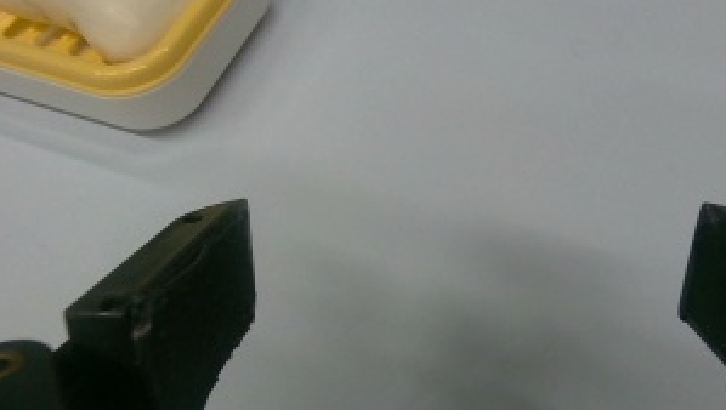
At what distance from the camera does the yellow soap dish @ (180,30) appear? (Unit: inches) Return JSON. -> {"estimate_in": 7.6}
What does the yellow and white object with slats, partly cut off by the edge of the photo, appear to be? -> It appears to be a soap dish.
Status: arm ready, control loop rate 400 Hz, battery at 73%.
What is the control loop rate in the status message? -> The control loop rate is 400 Hz.
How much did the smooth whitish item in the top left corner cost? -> Can't tell from the photo.
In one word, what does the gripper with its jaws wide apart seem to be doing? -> Reaching
